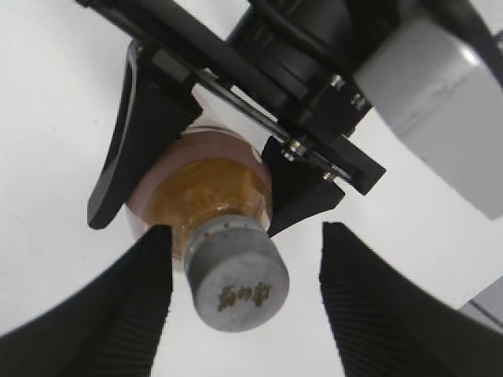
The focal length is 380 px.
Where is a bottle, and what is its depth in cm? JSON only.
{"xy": [207, 188], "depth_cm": 14.0}
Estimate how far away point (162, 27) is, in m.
0.128
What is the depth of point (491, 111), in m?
0.085
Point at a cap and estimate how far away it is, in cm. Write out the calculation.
Position in the image: (236, 272)
Endpoints: (207, 222), (259, 324)
Size in the image = √((259 - 207)² + (324 - 222)²) = 114 px
Actual size ≈ 3.5 cm
Distance from the camera = focal length × actual size / size in the image = 380 × 3.5 / 114 = 11.7 cm
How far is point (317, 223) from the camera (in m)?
0.389
